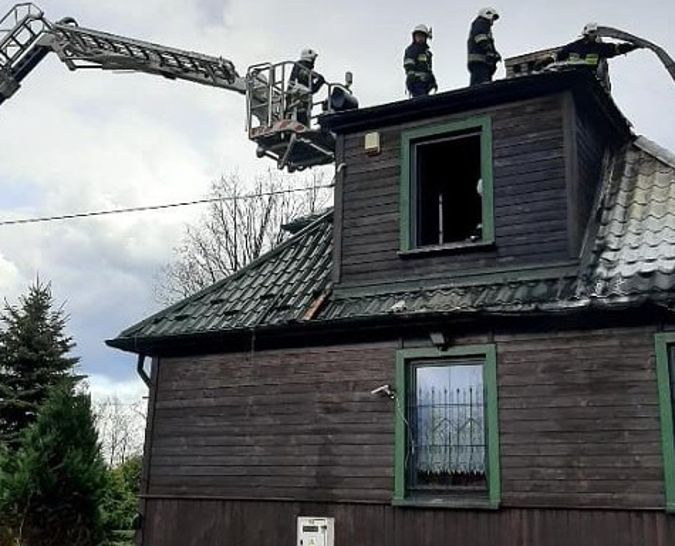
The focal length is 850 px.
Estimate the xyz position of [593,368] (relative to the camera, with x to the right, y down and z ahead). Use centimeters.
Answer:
(254, 95, 850)

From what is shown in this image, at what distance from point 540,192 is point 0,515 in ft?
32.0

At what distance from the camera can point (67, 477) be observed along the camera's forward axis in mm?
13638

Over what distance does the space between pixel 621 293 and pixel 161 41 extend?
40.6ft

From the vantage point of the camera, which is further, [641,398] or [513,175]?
[513,175]

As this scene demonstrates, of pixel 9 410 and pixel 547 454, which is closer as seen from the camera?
pixel 547 454

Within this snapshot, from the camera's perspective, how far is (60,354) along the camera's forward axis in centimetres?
1951

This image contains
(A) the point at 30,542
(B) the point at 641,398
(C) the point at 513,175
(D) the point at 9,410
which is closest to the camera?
(B) the point at 641,398

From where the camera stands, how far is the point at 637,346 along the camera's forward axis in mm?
8363

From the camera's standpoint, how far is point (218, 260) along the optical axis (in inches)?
1242

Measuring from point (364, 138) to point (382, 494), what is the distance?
445 centimetres

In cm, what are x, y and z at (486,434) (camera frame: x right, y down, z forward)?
(155, 167, 884)

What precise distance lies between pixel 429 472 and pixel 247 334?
2839 millimetres

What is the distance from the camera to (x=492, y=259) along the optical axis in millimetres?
9602

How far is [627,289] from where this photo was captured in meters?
8.46

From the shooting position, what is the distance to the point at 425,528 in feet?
29.2

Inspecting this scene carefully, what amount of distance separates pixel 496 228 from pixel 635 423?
2.66m

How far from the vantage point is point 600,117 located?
1042 centimetres

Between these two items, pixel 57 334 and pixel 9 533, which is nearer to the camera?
pixel 9 533

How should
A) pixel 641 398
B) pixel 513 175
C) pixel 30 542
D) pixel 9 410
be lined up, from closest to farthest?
1. pixel 641 398
2. pixel 513 175
3. pixel 30 542
4. pixel 9 410

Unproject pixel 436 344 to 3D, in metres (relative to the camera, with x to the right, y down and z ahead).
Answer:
(1.08, 0.78, 9.29)

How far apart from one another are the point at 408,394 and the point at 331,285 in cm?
191

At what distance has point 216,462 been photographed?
1034 centimetres
